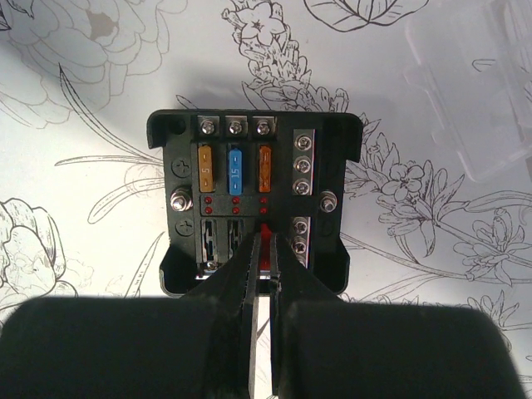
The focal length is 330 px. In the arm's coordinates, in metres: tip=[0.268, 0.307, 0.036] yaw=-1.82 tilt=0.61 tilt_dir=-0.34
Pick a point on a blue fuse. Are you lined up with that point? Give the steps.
Blue fuse: pixel (235, 154)
Going straight down, the gripper lands at: (255, 219)
Offset right in the picture ≈ -0.008 m
Offset up in the picture ≈ 0.039 m
Picture right, in the arm's axes = (cos(yaw), sin(yaw)) = (cos(-1.82), sin(-1.82)) = (-0.247, -0.969)
Picture up, in the arm's axes = (-sin(yaw), cos(yaw)) = (0.969, -0.247)
Move = offset right × picture right + offset up × picture up = -0.008 × (-0.247, -0.969) + 0.039 × (0.969, -0.247) = (0.040, -0.002) m
Target = tip + move = (0.268, 0.307) + (0.040, -0.002) = (0.308, 0.305) m
Length of the move = √(0.040² + (-0.002)²) = 0.040 m
Lined up (within 0.02 m)? 0.040 ≥ 0.02, so no
